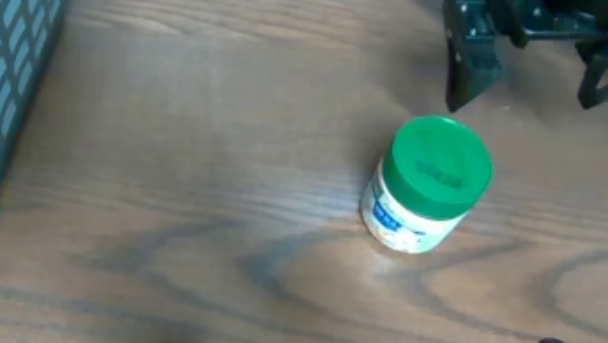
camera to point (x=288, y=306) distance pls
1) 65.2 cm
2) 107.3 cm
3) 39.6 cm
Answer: 3)
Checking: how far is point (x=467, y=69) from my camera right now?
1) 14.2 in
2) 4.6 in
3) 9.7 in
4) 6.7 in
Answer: 1)
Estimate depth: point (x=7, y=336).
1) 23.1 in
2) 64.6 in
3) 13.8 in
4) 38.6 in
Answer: 3)
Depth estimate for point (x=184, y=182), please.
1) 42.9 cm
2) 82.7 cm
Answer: 1)
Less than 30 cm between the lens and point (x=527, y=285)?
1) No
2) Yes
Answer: 1)
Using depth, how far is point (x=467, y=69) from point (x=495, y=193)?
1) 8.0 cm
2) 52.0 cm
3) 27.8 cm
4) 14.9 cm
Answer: 4)
